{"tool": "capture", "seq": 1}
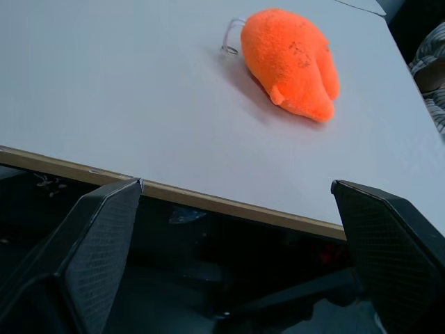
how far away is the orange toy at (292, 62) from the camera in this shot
222 mm
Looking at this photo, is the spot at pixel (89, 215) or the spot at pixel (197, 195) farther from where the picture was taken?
the spot at pixel (197, 195)
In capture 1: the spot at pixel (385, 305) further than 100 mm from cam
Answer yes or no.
no
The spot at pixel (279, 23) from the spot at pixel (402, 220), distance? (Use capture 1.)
208 mm
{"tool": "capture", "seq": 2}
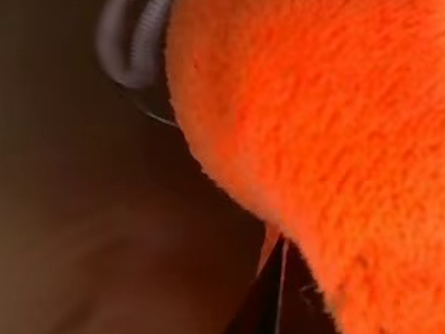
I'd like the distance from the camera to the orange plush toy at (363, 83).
66 mm
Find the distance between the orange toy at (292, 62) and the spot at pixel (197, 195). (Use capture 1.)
132 mm
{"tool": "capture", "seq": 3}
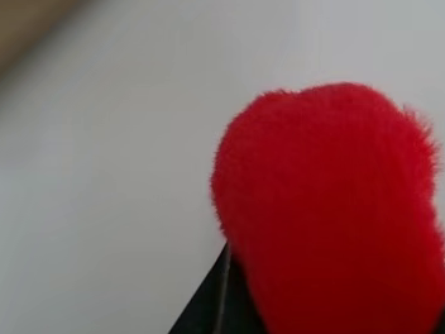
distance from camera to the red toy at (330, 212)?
63 mm
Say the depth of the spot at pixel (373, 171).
64 mm
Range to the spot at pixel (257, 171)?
69 mm
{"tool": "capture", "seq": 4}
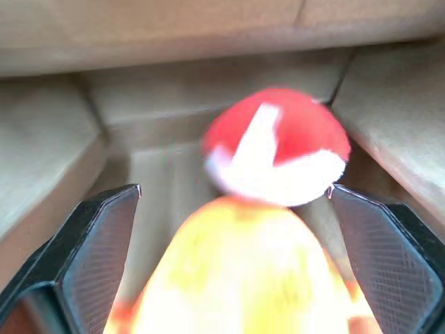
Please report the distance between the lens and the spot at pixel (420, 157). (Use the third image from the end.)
62 mm
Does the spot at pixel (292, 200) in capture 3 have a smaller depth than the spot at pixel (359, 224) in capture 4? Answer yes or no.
yes
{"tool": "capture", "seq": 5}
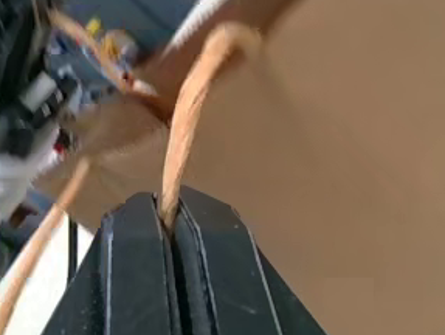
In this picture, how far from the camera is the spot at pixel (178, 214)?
83 mm
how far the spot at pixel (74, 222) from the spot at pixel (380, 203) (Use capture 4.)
82 mm
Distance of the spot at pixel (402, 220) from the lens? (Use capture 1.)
66 mm
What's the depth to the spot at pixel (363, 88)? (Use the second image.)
66 mm
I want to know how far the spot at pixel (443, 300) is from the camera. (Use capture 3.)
63 mm
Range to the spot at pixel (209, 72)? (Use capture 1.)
259 mm
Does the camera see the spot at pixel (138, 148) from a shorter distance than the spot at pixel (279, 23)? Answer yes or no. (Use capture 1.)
yes
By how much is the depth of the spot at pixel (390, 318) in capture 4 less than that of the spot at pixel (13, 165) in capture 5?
207 mm
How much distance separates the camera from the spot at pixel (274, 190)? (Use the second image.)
70 mm
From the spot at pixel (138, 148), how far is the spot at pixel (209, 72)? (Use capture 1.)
110 mm
